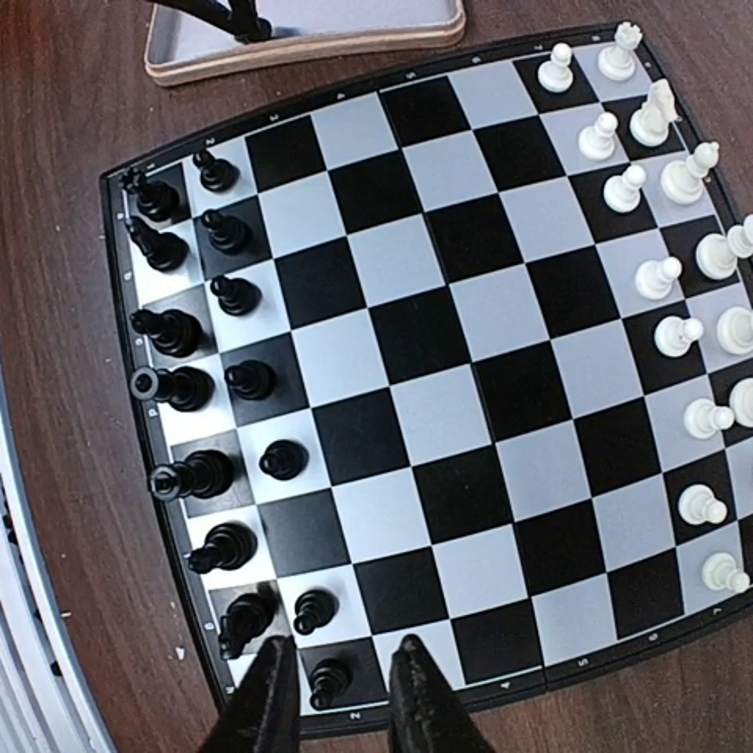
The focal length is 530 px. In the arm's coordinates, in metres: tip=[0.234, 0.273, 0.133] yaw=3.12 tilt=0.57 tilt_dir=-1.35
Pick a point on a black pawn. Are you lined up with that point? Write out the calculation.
Black pawn: at (330, 683)
Where the gripper would land: (384, 552)
Gap right in the picture ≈ -0.022 m
Gap up in the picture ≈ -0.055 m
Picture right, in the arm's axes = (cos(yaw), sin(yaw)) = (cos(3.12), sin(3.12)) = (-1.000, 0.022)
Picture up, in the arm's axes = (-sin(yaw), cos(yaw)) = (-0.022, -1.000)
Move = gap right × picture right + gap up × picture up = -0.022 × (-1.000, 0.022) + (-0.055) × (-0.022, -1.000) = (0.023, 0.055) m
New position = tip + move = (0.234, 0.273) + (0.023, 0.055) = (0.257, 0.328) m
Distance to move = √(0.023² + 0.055²) = 0.060 m
Lined up (within 0.02 m)? 0.060 ≥ 0.02, so no
